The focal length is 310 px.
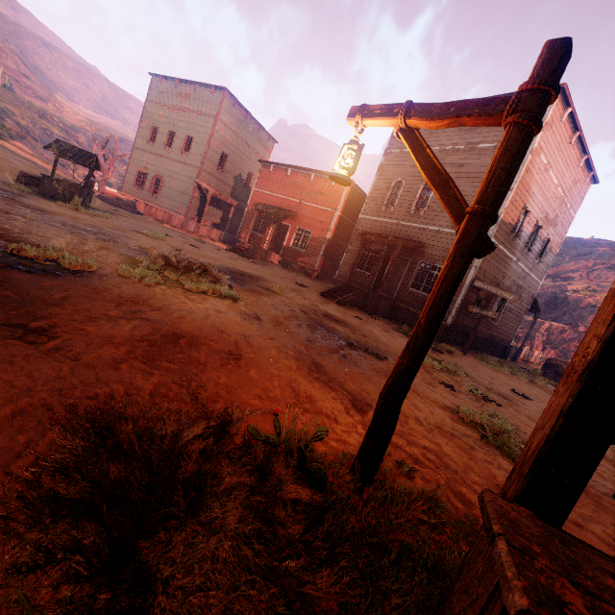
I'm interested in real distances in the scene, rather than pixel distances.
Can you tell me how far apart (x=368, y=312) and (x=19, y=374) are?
1347 centimetres

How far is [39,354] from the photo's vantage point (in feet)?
8.42

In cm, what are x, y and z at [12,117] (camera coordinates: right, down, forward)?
(-3279, -2106, 3412)

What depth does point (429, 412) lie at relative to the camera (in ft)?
15.6

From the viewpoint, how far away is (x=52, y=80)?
72.5 meters

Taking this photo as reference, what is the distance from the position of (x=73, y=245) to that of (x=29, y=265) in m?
2.37

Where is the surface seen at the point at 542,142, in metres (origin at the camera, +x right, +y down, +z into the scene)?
(9.74, -6.83, 12.75)

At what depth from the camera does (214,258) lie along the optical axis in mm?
13047

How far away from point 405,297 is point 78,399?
1491cm

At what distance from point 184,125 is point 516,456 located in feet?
96.6

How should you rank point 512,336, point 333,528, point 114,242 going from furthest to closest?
point 512,336, point 114,242, point 333,528

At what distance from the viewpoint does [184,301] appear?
5.57 metres

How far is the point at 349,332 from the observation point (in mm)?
8648

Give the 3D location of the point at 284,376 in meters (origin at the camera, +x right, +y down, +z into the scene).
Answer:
(-0.30, 0.91, 4.07)

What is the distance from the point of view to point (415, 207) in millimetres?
16219

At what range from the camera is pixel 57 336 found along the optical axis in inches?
115

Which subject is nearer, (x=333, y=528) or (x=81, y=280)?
(x=333, y=528)

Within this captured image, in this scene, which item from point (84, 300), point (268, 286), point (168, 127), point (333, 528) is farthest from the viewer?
point (168, 127)

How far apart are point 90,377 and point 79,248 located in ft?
16.9

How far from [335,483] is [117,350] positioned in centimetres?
244

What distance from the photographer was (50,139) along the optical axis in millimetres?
37781

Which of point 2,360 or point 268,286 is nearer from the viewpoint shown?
point 2,360
